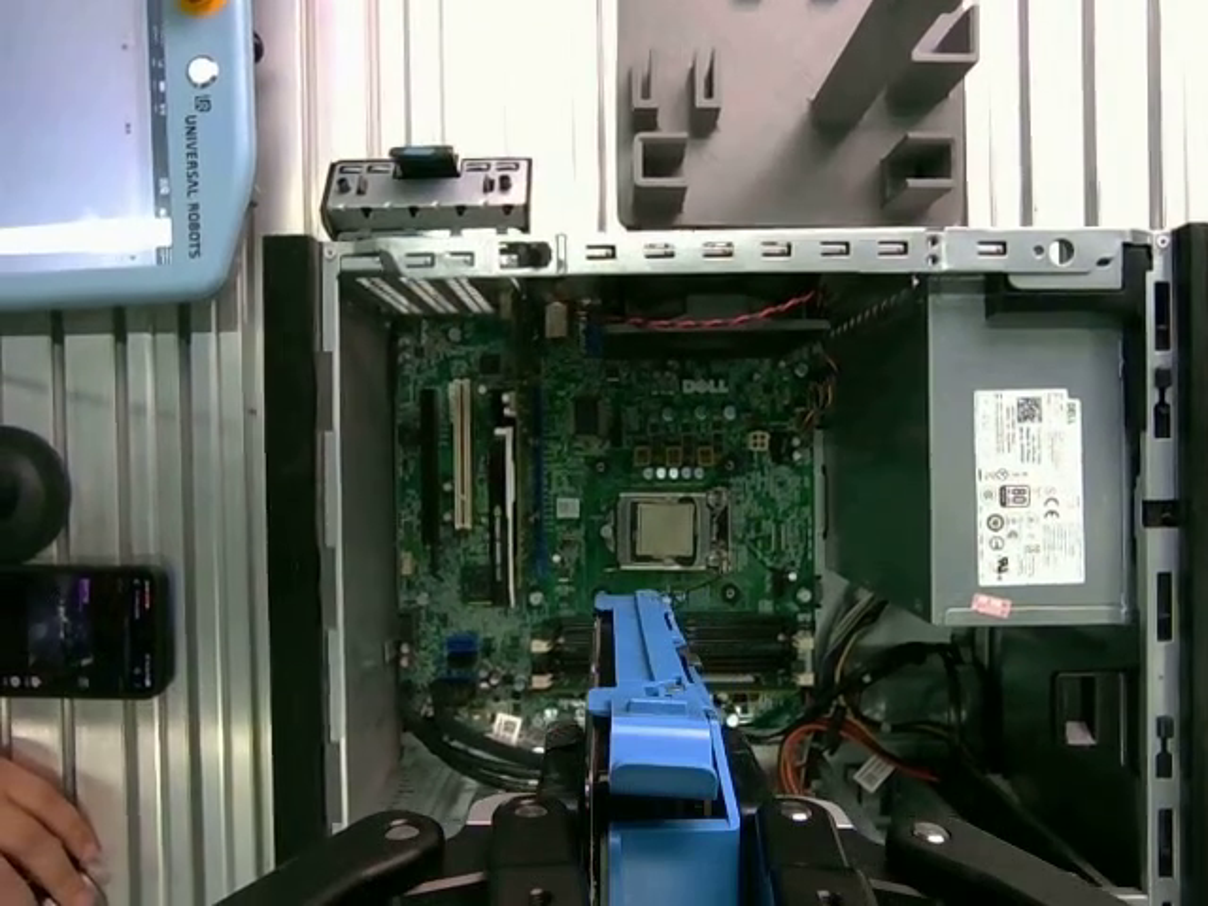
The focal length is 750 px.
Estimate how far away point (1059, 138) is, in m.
0.450
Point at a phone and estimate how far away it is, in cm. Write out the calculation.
Location: (85, 631)
Edge pixels: (86, 567), (86, 697)
Apparent size = 697 - 567 = 130 px
True size: about 7.9 cm
Depth = focal length * true size / apparent size = 750 * 7.9 / 130 = 45.6 cm
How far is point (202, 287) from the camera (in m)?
0.414
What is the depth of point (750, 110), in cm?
44.4
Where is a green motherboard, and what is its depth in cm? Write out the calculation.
Location: (572, 472)
Edge pixels: (399, 522), (814, 522)
Apparent size = 814 - 399 = 415 px
True size: about 24.3 cm
Depth = focal length * true size / apparent size = 750 * 24.3 / 415 = 43.9 cm
